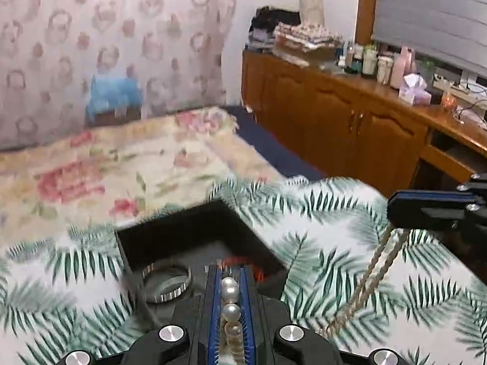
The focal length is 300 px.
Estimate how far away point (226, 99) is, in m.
2.284
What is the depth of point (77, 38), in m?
1.549
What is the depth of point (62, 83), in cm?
165.0
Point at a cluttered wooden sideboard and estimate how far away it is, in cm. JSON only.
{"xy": [353, 127], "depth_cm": 144.7}
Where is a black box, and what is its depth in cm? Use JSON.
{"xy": [199, 236], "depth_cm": 35.6}
